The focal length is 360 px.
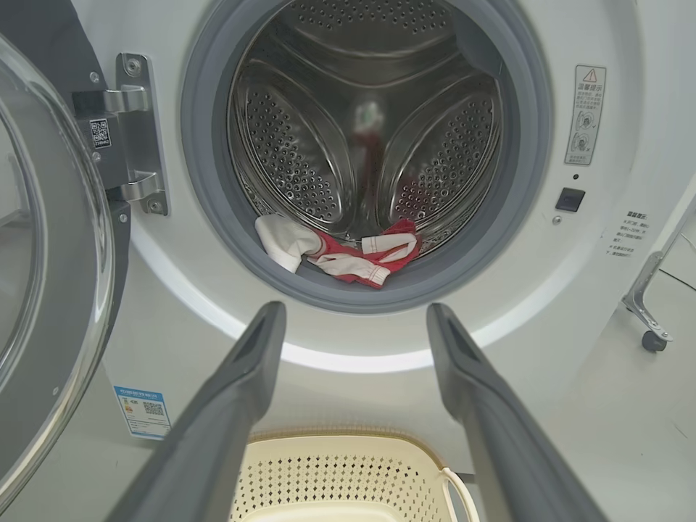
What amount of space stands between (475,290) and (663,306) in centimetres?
114.3

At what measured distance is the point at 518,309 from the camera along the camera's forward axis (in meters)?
0.365

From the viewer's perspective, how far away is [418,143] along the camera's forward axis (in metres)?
0.590

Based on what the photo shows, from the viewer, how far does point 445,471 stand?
0.391m

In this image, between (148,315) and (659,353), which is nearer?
(148,315)

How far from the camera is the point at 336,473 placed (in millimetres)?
453

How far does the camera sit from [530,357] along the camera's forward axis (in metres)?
0.384

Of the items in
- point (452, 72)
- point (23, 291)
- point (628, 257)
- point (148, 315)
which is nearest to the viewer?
point (23, 291)

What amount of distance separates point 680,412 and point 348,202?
0.824 m

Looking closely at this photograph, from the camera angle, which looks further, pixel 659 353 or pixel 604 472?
pixel 659 353

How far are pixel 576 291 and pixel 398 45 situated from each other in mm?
395

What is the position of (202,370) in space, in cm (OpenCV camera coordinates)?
(-17.0, 12.9, 42.4)

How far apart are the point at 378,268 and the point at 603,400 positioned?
65.6 centimetres

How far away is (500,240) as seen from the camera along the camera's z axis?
1.104 ft

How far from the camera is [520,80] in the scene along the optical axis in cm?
26.3

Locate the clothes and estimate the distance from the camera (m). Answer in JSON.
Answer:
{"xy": [348, 253], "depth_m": 0.427}

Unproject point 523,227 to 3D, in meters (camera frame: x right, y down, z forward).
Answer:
(0.166, -0.031, 0.331)

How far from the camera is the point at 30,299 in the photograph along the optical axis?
22.0 centimetres
